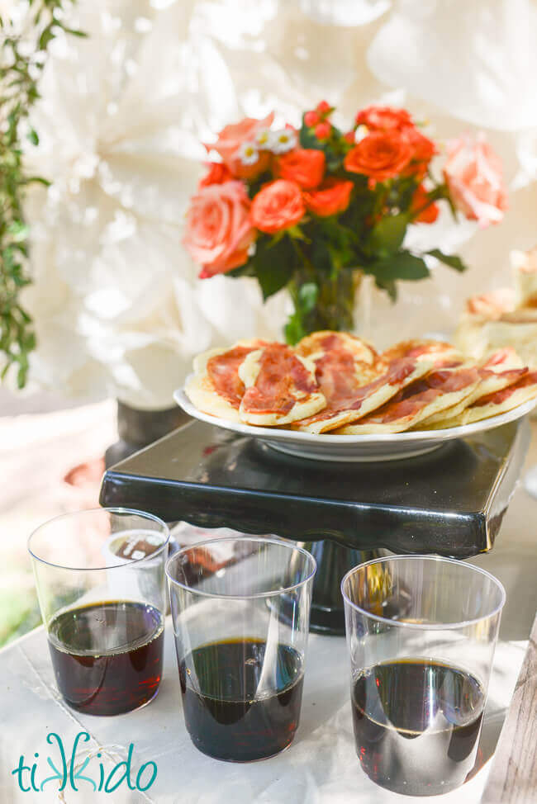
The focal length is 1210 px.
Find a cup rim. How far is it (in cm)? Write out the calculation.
Location: (425, 624)
Endpoints: (340, 588), (504, 599)
Size in pixels = √((504 - 340)² + (599 - 588)²) = 164 px
True size ≈ 8.3 cm
Depth = focal length × true size / size in pixels = 1210 × 8.3 / 164 = 61.2 cm
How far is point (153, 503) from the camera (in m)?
0.750
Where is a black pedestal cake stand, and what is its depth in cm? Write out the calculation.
Location: (328, 496)
Endpoints: (103, 486), (506, 506)
Size in pixels = √((506 - 103)² + (506 - 486)²) = 403 px
True size ≈ 24.8 cm
Depth = focal length × true size / size in pixels = 1210 × 24.8 / 403 = 74.5 cm
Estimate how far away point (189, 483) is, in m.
0.742
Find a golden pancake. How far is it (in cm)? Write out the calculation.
Location: (419, 402)
Endpoints: (341, 433), (478, 372)
Size in pixels = √((478 - 341)² + (433 - 372)²) = 150 px
True size ≈ 9.3 cm
Depth = focal length × true size / size in pixels = 1210 × 9.3 / 150 = 75.0 cm
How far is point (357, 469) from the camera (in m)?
0.760
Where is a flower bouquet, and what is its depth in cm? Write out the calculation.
Location: (332, 207)
Endpoints: (186, 234), (501, 175)
Size in pixels = √((501 - 186)² + (234 - 175)²) = 320 px
True size ≈ 28.3 cm
Depth = focal length × true size / size in pixels = 1210 × 28.3 / 320 = 107.0 cm
